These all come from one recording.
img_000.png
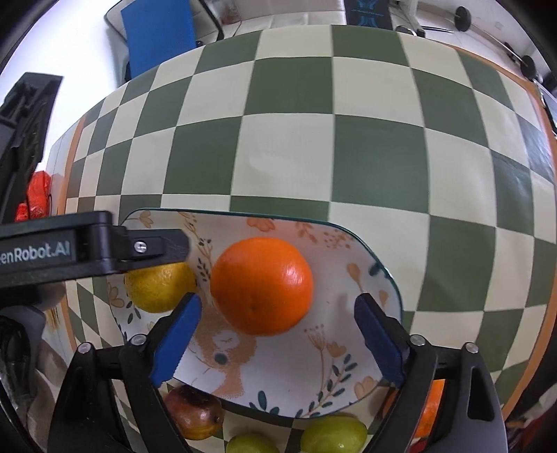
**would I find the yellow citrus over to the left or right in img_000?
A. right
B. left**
B

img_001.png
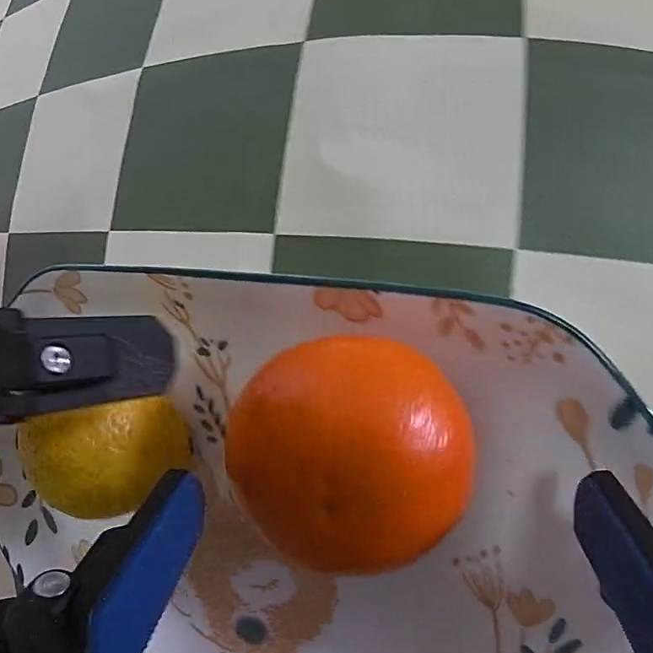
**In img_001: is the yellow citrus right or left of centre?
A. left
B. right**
A

